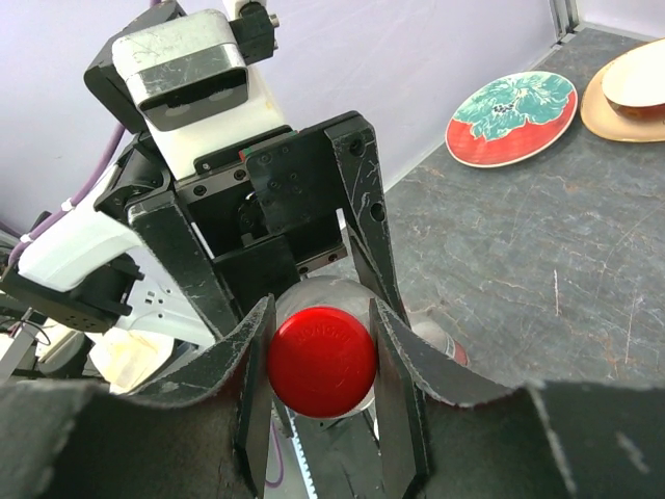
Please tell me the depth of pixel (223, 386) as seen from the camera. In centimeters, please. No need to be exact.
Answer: 7
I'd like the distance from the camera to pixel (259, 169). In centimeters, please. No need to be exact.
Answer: 19
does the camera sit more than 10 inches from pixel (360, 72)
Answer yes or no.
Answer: yes
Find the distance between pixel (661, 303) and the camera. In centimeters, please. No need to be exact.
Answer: 46
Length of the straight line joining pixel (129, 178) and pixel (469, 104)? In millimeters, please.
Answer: 678
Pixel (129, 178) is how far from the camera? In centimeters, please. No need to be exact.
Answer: 28
